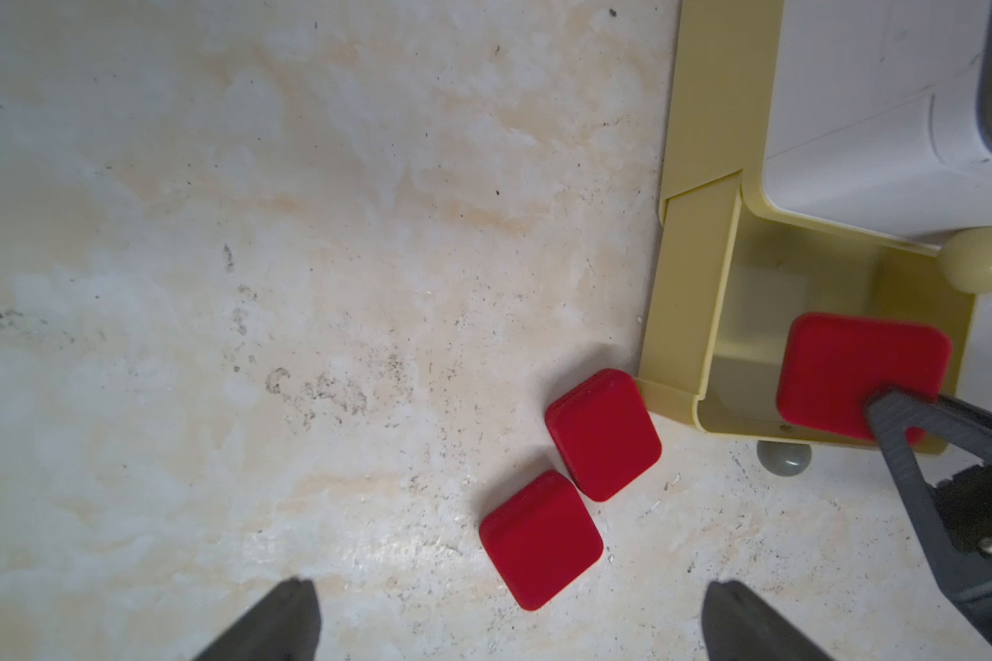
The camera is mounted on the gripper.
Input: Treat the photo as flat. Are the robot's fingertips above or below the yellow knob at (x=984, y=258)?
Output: Below.
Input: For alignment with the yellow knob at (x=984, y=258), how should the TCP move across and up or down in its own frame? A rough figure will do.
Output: 0.21 m to the right, 0.04 m up.
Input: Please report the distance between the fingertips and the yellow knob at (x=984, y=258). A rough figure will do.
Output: Approx. 0.24 m.
